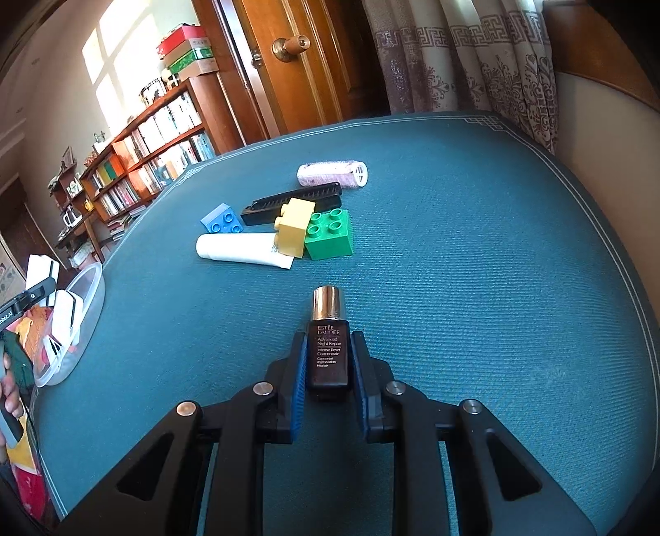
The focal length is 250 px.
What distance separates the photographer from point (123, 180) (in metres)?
1.338

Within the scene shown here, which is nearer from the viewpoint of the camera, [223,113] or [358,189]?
[358,189]

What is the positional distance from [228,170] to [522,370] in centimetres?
50.8

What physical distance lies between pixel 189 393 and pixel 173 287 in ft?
0.405

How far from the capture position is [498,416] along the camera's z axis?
3.29 inches

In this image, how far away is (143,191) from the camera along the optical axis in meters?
1.370

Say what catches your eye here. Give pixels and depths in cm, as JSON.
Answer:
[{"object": "small dark serum bottle", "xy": [328, 349], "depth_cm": 10.6}]

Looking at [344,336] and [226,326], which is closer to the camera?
[344,336]

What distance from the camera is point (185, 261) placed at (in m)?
0.247

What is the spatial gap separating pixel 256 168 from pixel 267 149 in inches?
3.90

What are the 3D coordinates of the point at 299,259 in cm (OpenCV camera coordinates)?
(-2.1, -1.2, 19.5)

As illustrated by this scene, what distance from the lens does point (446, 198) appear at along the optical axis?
0.650 ft

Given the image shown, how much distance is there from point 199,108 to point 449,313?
4.296ft

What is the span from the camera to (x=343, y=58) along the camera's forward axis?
58.3cm

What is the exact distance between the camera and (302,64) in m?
0.496

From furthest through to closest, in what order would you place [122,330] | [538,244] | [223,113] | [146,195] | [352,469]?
[146,195]
[223,113]
[122,330]
[538,244]
[352,469]

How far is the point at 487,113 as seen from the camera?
0.341 meters

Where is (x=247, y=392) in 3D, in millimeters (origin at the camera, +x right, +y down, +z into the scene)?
(-25, 38, 72)
